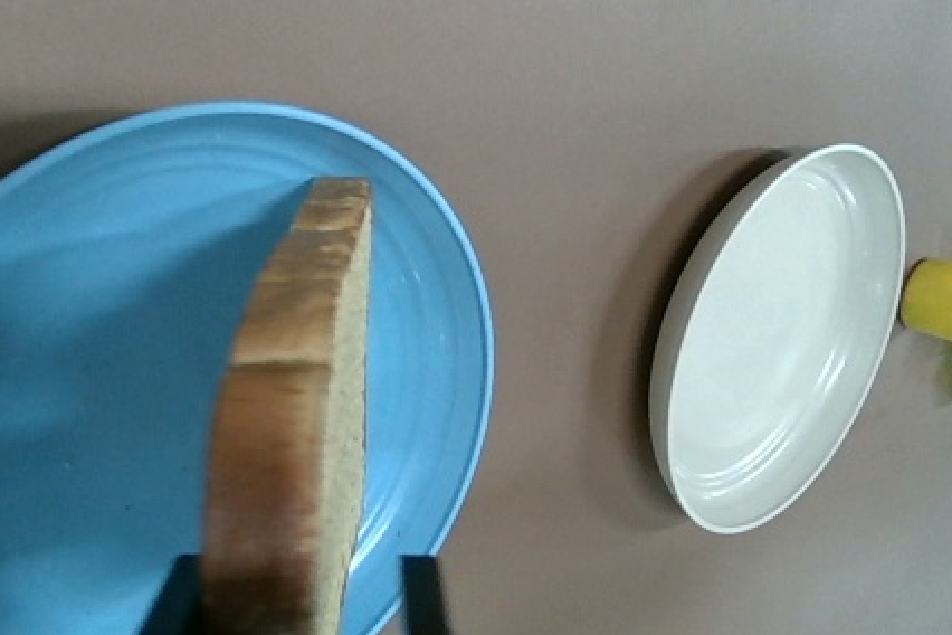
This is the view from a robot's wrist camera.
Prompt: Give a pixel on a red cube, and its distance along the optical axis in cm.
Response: I can't answer that: there isn't a red cube in the photo.

